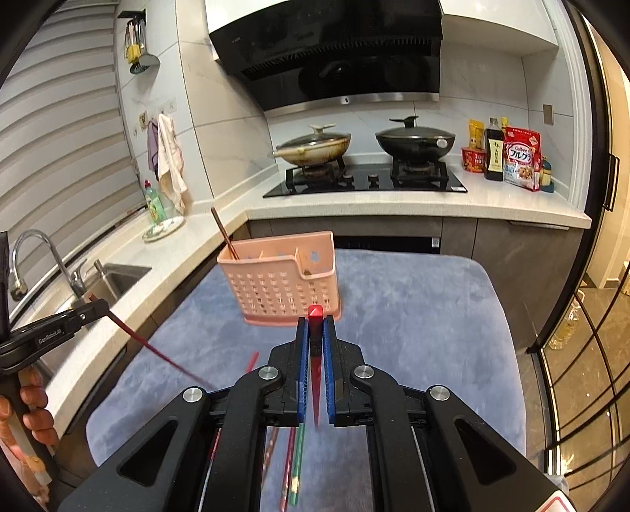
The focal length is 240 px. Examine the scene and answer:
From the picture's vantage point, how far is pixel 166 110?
0.718 metres

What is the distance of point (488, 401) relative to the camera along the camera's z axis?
0.227 m

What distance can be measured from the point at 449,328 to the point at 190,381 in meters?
0.452

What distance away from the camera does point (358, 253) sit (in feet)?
1.954

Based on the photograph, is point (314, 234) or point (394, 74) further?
point (394, 74)

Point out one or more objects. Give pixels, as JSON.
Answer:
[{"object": "bright red chopstick", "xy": [316, 378]}]

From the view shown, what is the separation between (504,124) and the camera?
681mm

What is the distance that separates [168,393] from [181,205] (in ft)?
2.659

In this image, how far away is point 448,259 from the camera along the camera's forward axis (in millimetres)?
515

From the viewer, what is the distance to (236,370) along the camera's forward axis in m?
0.355

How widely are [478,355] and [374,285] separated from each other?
0.828 ft

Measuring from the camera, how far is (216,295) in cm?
54.1

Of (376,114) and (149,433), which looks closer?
(149,433)

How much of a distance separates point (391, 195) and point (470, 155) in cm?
52.1

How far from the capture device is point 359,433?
0.245 meters

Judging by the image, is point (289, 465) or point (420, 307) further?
point (420, 307)

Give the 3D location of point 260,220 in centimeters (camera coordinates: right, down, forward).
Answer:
(-19.8, -13.2, 87.7)

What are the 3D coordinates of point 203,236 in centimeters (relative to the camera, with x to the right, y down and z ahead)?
(-35.5, -6.4, 71.9)
